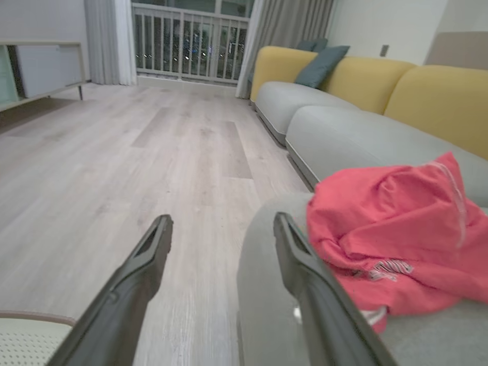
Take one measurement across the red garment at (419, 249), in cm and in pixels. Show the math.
Physical span: about 16.9 cm
Edges: (409, 166), (427, 312)
Apparent span = sqrt((427 - 409)^2 + (312 - 166)^2) = 147 px
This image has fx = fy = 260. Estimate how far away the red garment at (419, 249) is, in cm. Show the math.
Depth = focal length * physical span / apparent span = 260 * 16.9 / 147 = 29.9 cm
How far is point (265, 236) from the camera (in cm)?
46.7
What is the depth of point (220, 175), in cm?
140.7
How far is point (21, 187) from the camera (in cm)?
108.8
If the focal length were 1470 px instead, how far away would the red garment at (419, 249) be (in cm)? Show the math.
Depth = focal length * physical span / apparent span = 1470 * 16.9 / 147 = 169.0 cm
